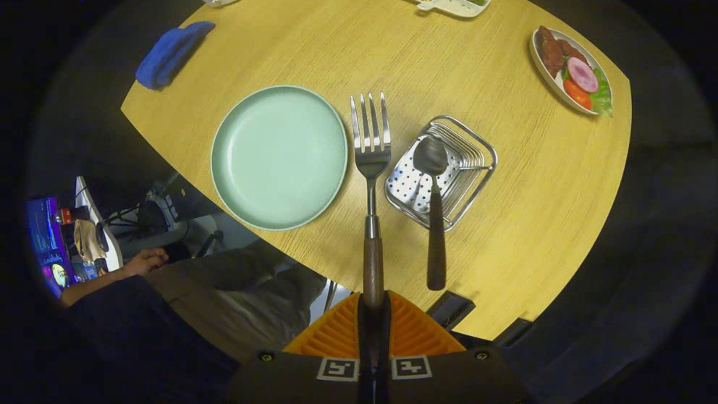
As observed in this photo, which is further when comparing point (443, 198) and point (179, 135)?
point (179, 135)

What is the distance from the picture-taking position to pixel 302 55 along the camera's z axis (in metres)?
0.294

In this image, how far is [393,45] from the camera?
274 millimetres

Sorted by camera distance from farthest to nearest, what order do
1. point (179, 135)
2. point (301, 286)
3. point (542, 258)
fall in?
point (301, 286) → point (179, 135) → point (542, 258)

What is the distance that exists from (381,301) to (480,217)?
0.217 metres

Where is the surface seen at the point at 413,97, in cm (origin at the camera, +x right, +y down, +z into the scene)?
(7.0, -15.9, 27.9)

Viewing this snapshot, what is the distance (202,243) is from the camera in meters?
1.130

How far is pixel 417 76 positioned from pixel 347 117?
0.118 meters

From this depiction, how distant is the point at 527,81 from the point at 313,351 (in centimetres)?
42.7

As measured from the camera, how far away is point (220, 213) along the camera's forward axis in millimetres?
1107

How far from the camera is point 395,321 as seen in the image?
10.2cm

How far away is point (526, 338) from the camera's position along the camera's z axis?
0.284 meters

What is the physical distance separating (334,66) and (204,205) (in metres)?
0.844

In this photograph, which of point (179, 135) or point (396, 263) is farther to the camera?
point (179, 135)

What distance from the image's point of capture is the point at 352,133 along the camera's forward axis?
0.296 metres

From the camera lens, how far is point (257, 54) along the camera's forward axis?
0.303 metres

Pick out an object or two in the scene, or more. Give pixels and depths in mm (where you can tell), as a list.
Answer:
- blue cloth (171, 54)
- wire cutlery holder (472, 142)
- fork (371, 150)
- food plate (572, 70)
- spoon (433, 208)
- wooden table (522, 222): 271 mm

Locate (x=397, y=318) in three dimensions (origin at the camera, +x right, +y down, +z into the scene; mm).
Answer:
(18, 67, 104)
